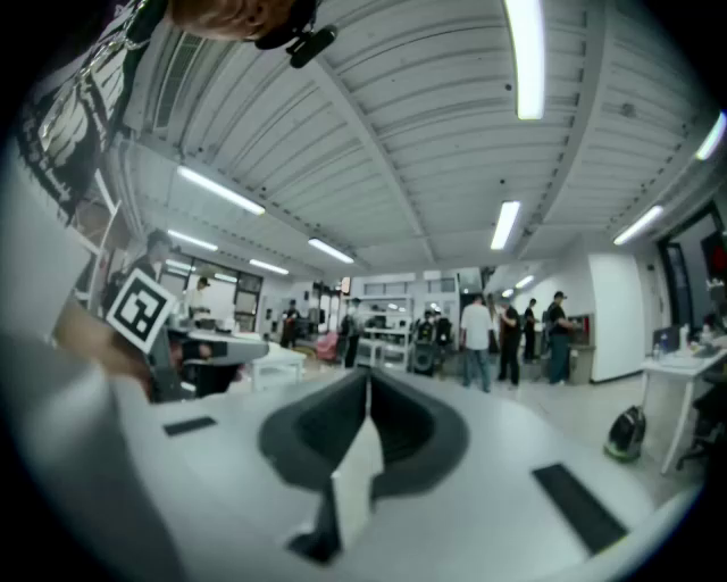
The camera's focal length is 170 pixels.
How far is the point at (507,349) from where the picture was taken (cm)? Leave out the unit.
275.1

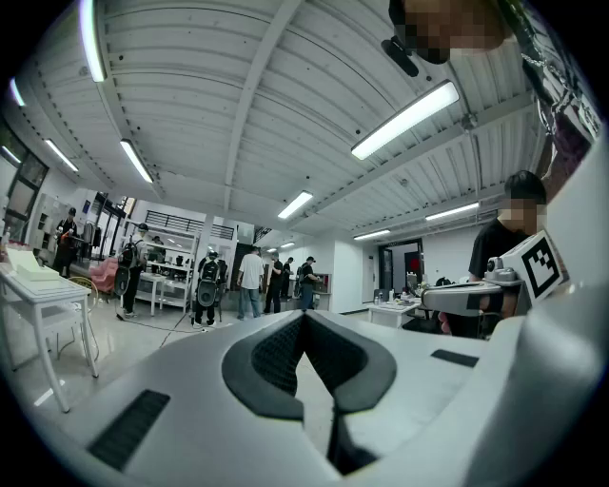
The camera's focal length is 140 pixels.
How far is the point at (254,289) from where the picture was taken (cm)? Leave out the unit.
316.2

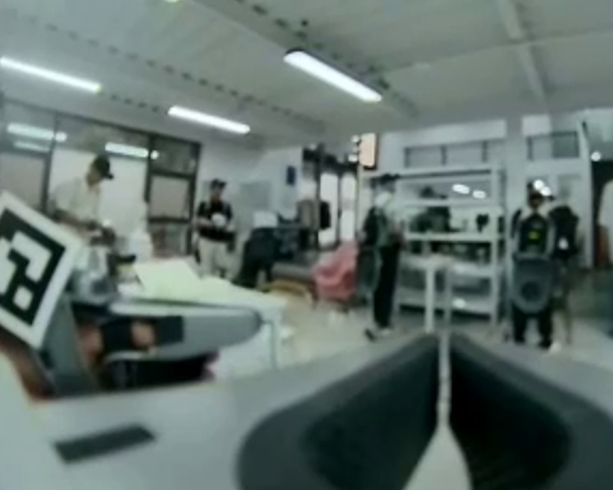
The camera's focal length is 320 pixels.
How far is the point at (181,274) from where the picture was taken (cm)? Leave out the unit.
210.8

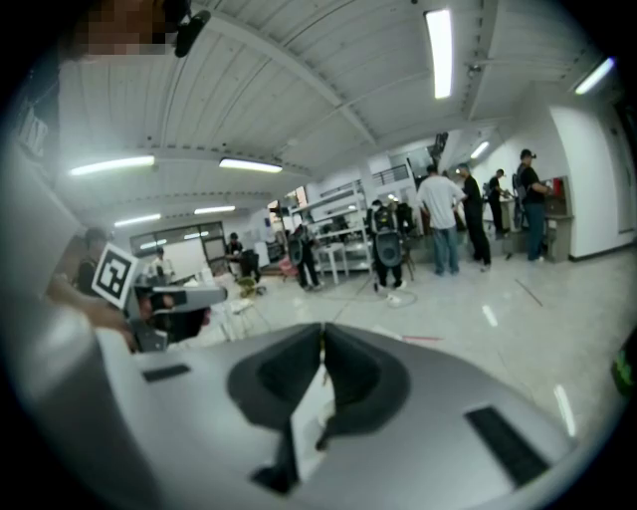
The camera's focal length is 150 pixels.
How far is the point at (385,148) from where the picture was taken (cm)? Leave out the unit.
285.4

